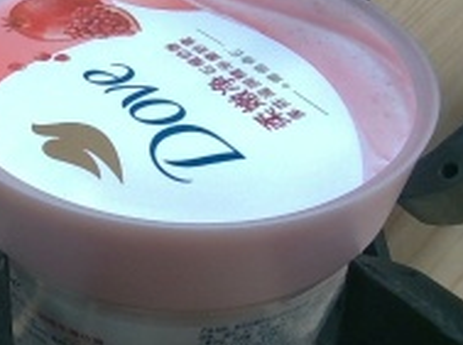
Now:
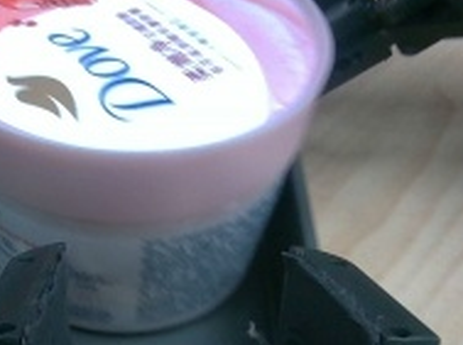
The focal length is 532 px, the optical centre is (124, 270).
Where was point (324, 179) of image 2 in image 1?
hidden
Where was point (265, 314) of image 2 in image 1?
hidden
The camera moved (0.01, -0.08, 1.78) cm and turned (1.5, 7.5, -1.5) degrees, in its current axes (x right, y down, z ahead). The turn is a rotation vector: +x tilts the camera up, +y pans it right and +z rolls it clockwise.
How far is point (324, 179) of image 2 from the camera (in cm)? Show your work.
In image 1: hidden, so can't triangulate
Estimated depth ≈ 20.1 cm
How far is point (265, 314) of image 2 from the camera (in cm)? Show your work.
In image 1: hidden, so can't triangulate
Estimated depth ≈ 16.1 cm
